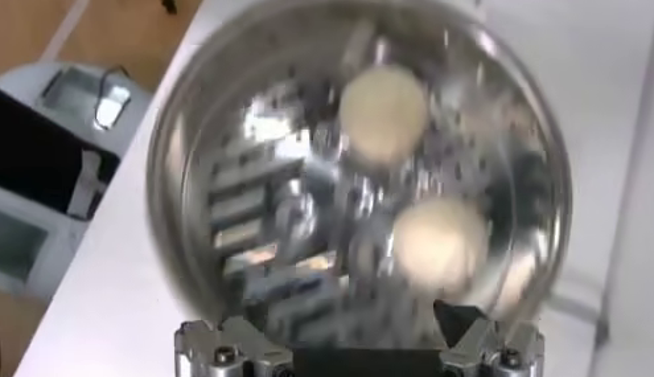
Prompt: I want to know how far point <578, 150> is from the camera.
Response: roughly 0.564 m

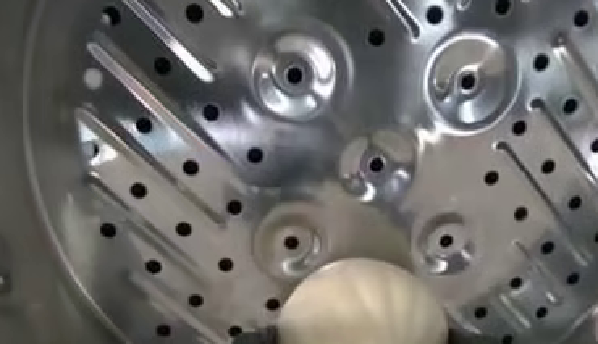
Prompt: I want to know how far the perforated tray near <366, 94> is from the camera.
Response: roughly 0.222 m

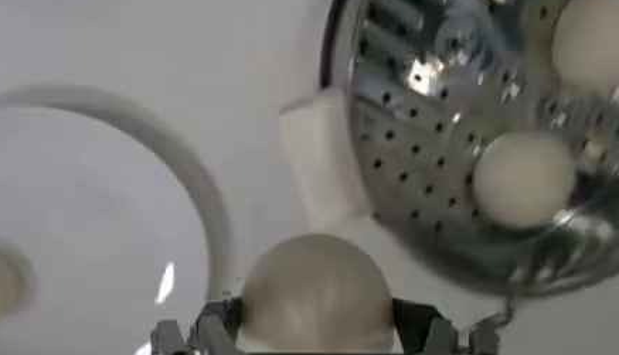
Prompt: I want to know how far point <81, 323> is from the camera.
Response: roughly 0.494 m

